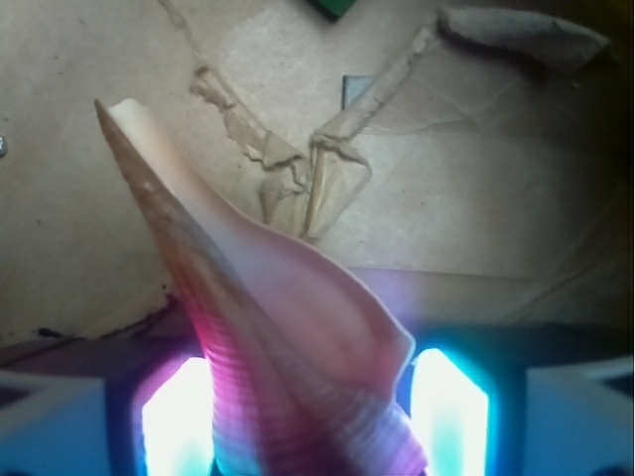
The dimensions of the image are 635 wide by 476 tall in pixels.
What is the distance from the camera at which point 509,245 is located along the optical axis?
0.214 ft

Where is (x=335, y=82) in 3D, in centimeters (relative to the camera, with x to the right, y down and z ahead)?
(0.7, -3.1, 6.3)

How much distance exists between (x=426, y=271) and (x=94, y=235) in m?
0.07

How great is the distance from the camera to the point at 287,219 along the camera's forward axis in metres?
0.06

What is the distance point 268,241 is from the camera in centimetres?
6.2

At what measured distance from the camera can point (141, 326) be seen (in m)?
0.06

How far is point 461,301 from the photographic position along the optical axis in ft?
0.21

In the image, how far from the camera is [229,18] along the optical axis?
0.198 ft

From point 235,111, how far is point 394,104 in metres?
0.03

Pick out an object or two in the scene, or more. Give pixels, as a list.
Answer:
- shell [279, 317]

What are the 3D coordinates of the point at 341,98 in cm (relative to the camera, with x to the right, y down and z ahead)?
(0.8, -2.8, 6.3)

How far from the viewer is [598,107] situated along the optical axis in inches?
2.54

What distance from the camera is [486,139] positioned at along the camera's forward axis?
6.5 cm

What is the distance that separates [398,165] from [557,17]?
0.158ft

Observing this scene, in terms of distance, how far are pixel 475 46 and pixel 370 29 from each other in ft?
0.07
